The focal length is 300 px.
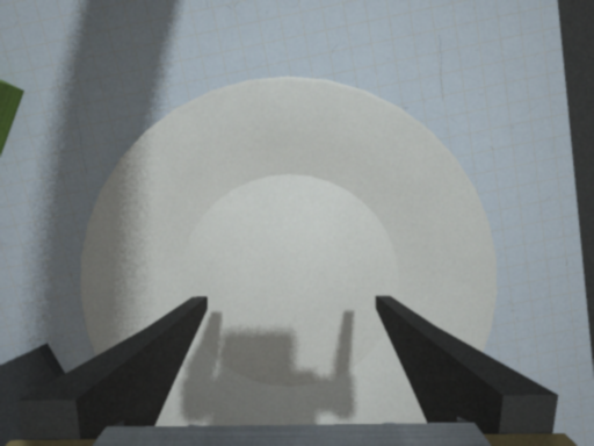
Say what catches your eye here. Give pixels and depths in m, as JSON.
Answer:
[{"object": "plate", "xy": [288, 251], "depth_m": 0.206}]

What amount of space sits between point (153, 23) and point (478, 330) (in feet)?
0.932

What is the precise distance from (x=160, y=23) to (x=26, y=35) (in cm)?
8.6

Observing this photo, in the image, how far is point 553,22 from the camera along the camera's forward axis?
0.194 m

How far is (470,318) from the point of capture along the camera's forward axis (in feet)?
0.642

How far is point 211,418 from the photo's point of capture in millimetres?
208

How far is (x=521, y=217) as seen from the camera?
0.683 feet

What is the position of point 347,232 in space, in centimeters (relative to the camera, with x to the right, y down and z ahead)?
(3.4, 0.7, 20.5)

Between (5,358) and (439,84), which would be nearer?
(439,84)

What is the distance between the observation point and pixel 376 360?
21.3 cm

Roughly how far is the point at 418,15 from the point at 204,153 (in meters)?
0.161

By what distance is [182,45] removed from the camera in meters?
0.195

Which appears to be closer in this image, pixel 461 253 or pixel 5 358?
pixel 461 253

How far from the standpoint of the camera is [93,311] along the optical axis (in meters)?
0.192

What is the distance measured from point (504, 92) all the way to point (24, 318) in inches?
14.24

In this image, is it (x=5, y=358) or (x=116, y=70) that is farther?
(x=5, y=358)

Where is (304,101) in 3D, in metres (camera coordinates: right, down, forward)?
(0.004, -0.072, 0.181)

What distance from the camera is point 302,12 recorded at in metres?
0.193
